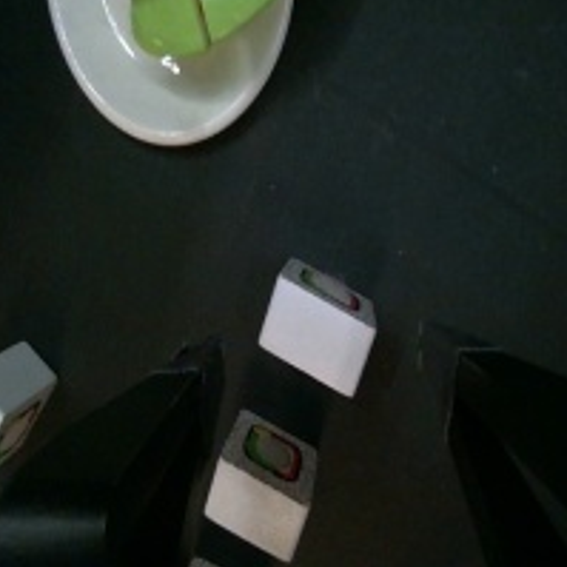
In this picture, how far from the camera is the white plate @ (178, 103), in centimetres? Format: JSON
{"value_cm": 18.0}
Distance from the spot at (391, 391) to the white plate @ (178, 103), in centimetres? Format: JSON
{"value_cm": 12.4}
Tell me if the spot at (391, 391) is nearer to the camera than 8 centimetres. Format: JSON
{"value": false}
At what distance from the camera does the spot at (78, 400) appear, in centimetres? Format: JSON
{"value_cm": 21.4}
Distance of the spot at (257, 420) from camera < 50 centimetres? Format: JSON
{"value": true}
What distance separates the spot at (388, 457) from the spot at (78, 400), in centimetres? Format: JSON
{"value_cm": 14.5}
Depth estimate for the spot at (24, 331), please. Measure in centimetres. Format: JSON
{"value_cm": 21.4}
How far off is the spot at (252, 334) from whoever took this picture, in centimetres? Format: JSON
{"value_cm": 19.5}
